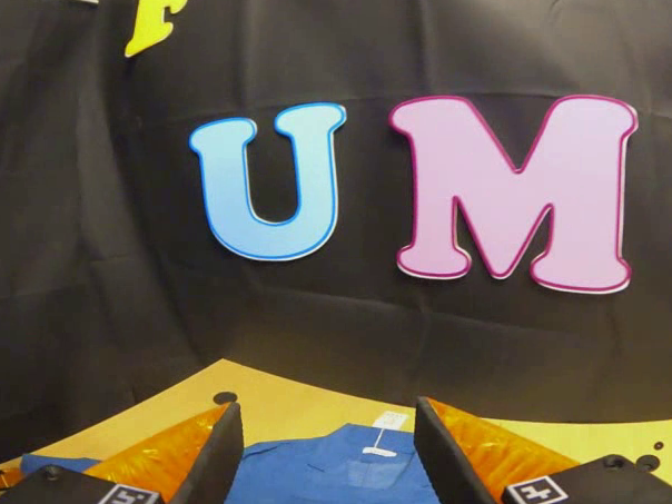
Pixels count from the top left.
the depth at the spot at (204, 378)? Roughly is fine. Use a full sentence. Measured from the camera, the spot at (204, 378) is 31 inches away.
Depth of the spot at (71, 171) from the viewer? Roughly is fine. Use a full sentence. Relative to the camera, the spot at (71, 171) sits at a depth of 31 inches.
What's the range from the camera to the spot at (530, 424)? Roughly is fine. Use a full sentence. Measured from the camera, the spot at (530, 424) is 21 inches away.
